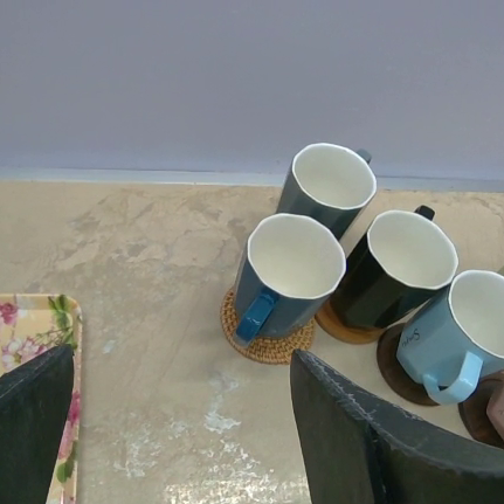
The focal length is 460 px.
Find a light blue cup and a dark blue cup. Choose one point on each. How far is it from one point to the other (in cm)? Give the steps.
Light blue cup: pixel (481, 326), depth ≈ 39.3 cm
Dark blue cup: pixel (294, 262), depth ≈ 38.0 cm
Offset across the image ≈ 17.5 cm
Depth offset = 39.3 − 38.0 = 1.3 cm
Straight-line distance = √(offset across the image² + depth offset²) = √(17.5² + 1.3²) = 17.5 cm
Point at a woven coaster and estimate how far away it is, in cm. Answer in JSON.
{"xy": [264, 350], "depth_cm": 45.1}
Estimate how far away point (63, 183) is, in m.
0.53
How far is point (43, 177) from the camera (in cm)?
53.5
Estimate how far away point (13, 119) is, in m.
0.50
